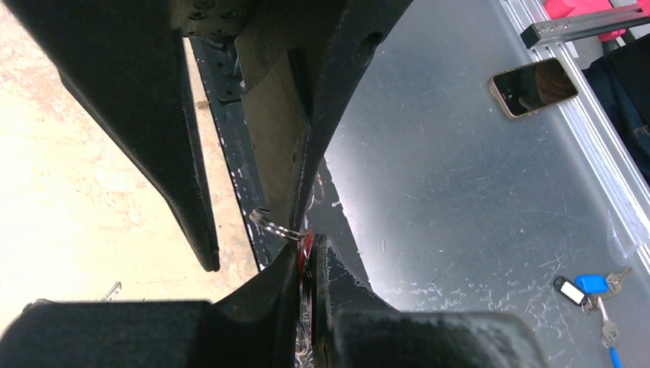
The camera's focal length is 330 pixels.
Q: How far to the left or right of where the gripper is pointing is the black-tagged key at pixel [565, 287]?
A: right: 31.3 centimetres
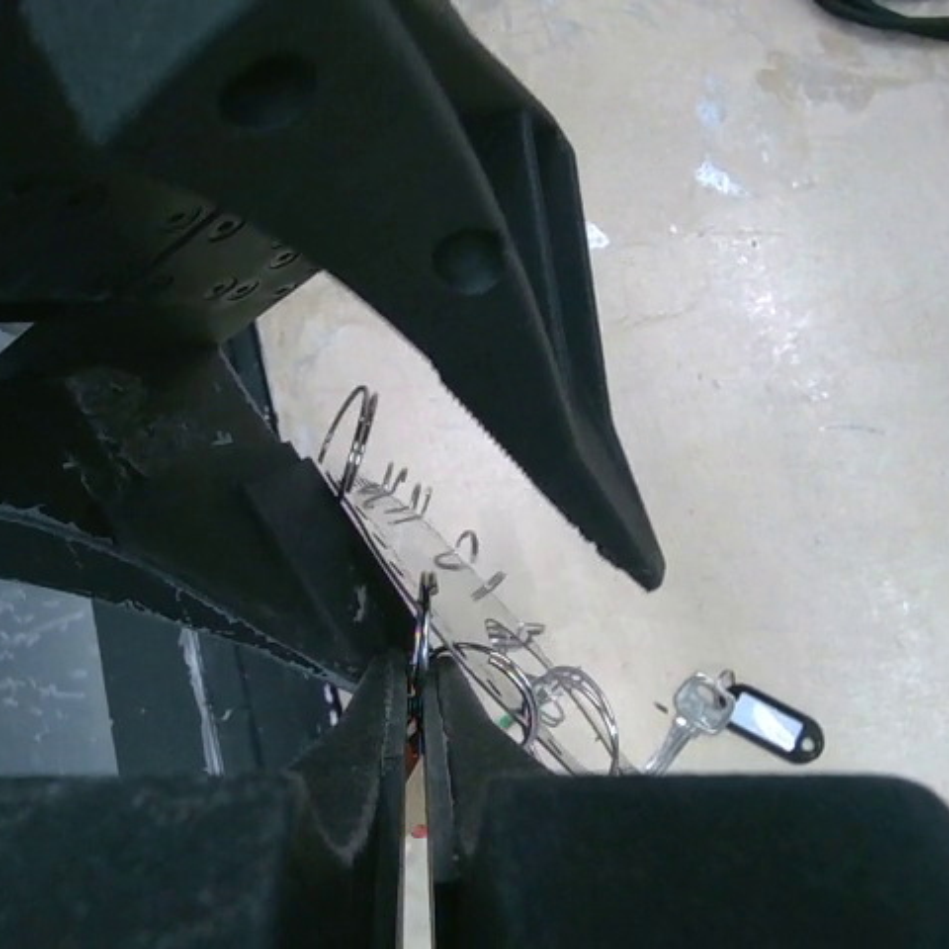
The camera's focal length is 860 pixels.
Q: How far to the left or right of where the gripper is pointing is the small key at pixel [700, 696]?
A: right: 12.6 centimetres
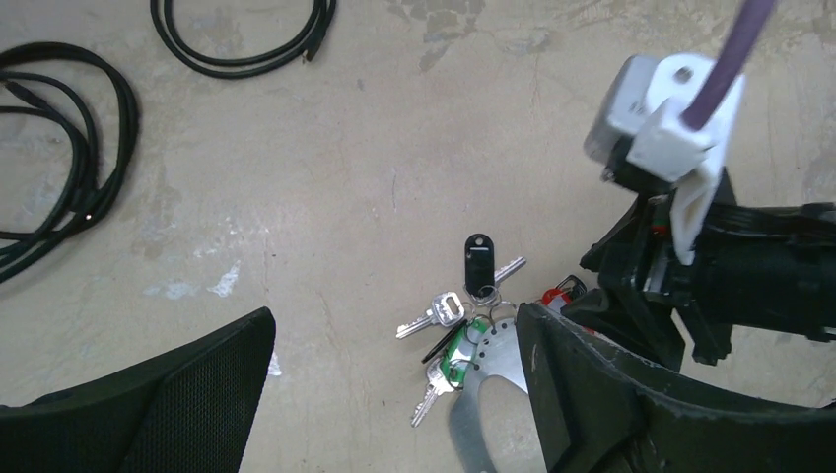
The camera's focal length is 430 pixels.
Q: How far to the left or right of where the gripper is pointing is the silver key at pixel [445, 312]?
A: right: 2.4 centimetres
